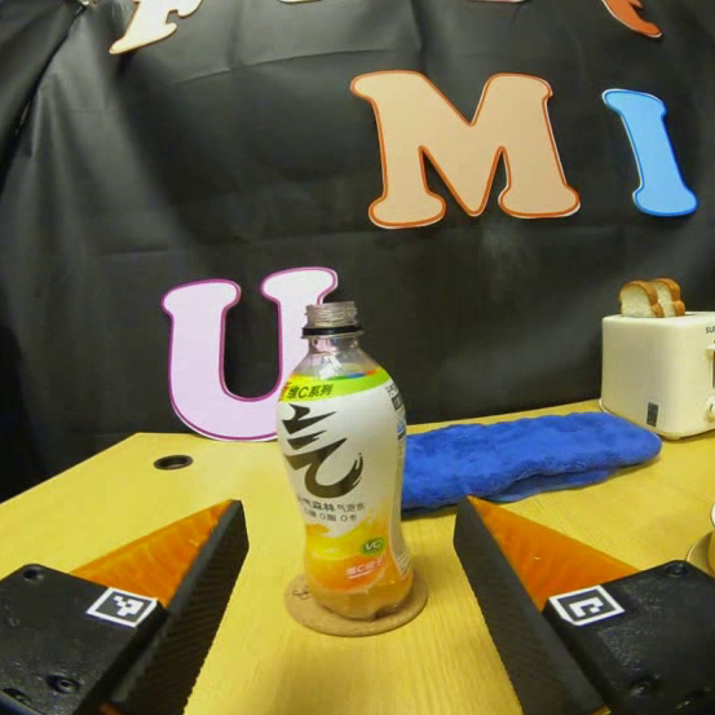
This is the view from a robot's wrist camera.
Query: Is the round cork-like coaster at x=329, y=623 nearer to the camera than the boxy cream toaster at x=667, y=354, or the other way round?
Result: the round cork-like coaster
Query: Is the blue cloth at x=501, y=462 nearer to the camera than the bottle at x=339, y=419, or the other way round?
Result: the bottle
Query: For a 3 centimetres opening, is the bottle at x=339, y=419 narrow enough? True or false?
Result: false
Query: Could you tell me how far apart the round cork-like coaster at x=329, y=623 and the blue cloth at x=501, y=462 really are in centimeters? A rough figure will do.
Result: ~24 centimetres
